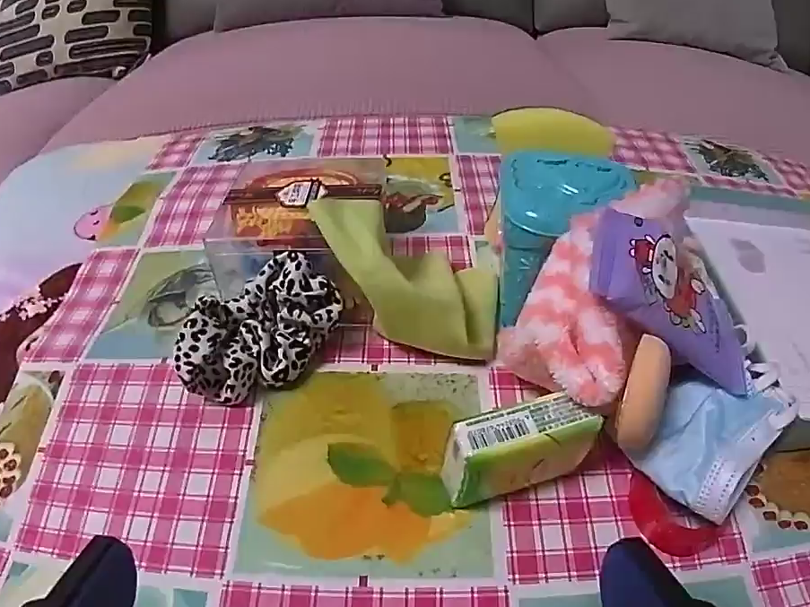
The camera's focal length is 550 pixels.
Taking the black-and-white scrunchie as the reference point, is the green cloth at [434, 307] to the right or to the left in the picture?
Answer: right
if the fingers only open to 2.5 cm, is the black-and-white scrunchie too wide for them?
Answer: Yes.
